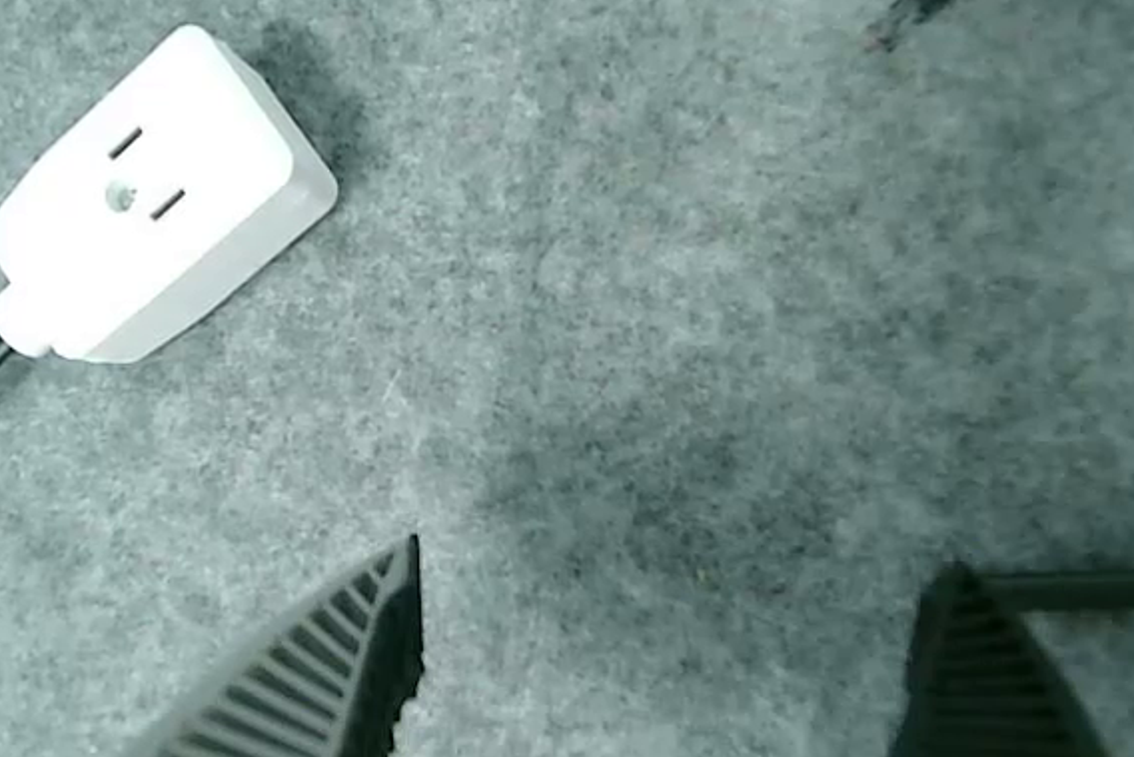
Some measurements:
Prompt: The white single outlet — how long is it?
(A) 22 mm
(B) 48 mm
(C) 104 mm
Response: B

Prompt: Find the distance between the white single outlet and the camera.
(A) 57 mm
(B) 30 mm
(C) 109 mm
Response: C

